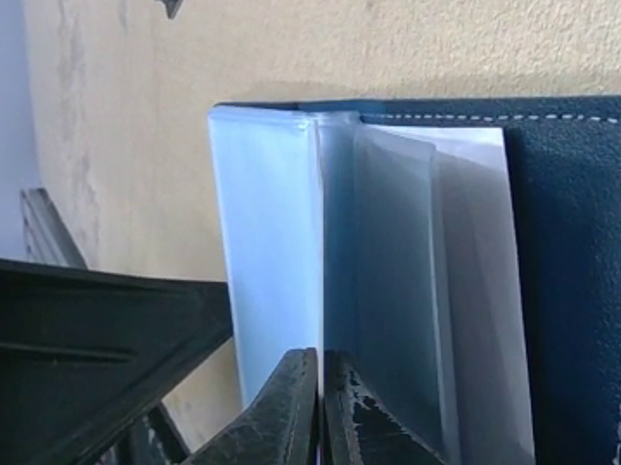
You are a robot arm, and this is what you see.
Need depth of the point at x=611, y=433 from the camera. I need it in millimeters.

105 mm

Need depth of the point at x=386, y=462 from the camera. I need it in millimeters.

86 mm

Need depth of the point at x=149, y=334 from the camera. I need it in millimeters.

218 mm

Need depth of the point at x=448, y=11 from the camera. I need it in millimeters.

130 mm

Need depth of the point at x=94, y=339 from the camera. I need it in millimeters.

215 mm

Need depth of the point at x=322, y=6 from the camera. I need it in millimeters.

171 mm

